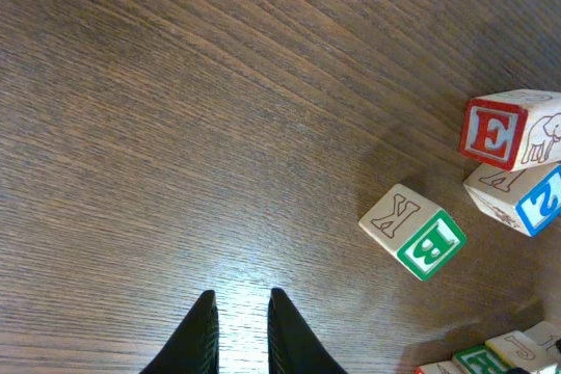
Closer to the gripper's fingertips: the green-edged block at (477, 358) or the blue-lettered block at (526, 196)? The blue-lettered block.
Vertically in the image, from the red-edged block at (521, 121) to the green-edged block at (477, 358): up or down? Down.
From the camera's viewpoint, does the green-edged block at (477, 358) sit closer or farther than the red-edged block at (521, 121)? Farther.
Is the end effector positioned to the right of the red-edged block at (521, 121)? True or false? False.
